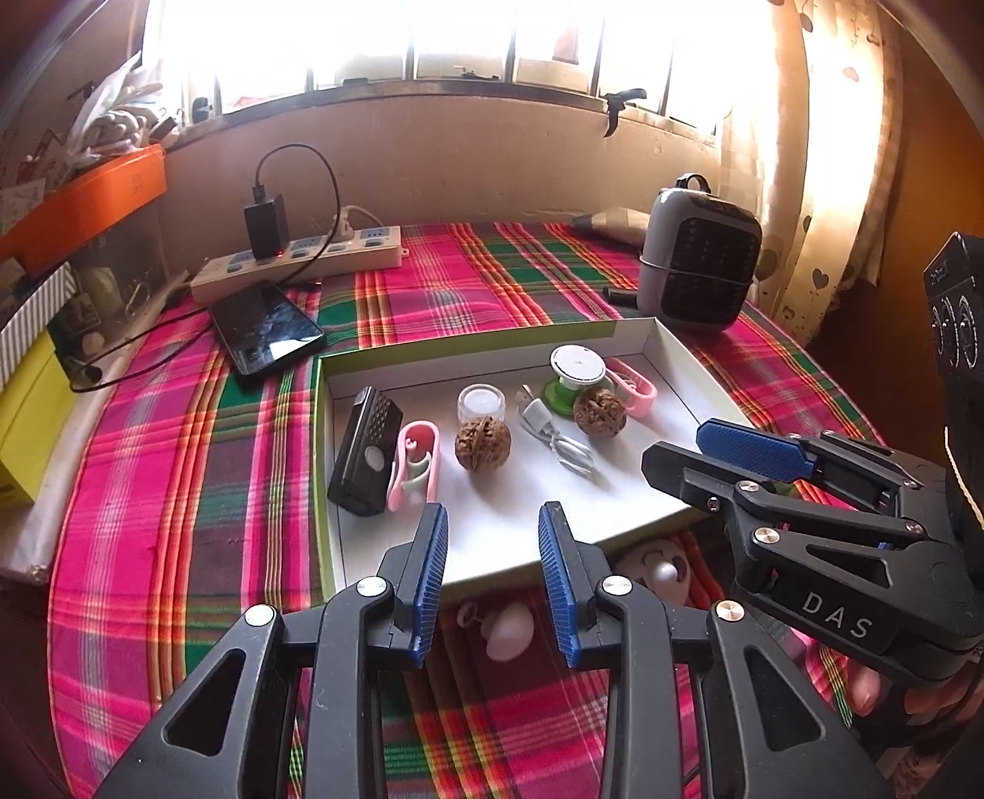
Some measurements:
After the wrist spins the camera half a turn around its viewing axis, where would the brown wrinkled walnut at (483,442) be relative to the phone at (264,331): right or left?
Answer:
Left
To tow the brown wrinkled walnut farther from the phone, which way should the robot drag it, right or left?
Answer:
Right
